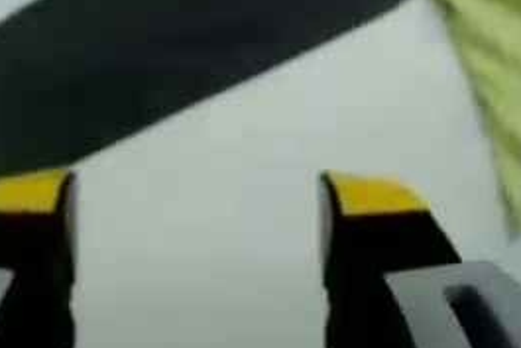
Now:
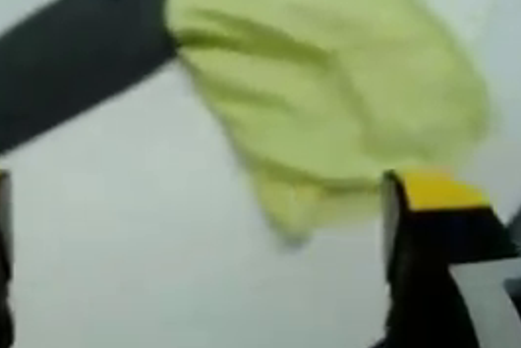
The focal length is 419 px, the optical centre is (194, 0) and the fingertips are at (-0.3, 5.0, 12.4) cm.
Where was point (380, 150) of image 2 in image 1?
out of view
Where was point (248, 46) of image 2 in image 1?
out of view
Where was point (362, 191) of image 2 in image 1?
out of view
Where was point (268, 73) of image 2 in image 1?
[513, 30]
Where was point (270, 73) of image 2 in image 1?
[514, 30]
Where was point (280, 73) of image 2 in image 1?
out of view
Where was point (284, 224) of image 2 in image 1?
[514, 206]
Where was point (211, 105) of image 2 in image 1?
[461, 53]
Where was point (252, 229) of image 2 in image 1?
[488, 207]
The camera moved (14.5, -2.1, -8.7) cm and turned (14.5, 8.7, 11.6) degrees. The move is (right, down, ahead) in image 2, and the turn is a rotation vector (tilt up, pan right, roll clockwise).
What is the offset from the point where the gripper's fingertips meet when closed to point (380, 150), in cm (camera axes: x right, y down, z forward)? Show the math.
Same point in image 1: out of view, so can't triangulate
Depth ≈ 31.7 cm
Right of the camera ≈ 16.0 cm
Down from the camera ≈ 12.9 cm
From the fingertips = (right, down, depth) - fingertips = (16.0, 12.9, 31.7) - (-0.3, 5.0, 12.4) = (16.3, 7.9, 19.3) cm
Between the fingers? no
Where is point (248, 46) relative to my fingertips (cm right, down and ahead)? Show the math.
Same point in image 1: out of view, so can't triangulate
Depth ≈ 38.2 cm
Right of the camera = (x - centre x) · depth / focal length = (248 - 194) · 38.2 / 419 = 4.9 cm
Down from the camera = (y - centre y) · depth / focal length = (46 - 0) · 38.2 / 419 = 4.2 cm
From the fingertips = (right, down, depth) - fingertips = (4.9, 4.2, 38.2) - (-0.3, 5.0, 12.4) = (5.2, -0.8, 25.8) cm
Between the fingers? no
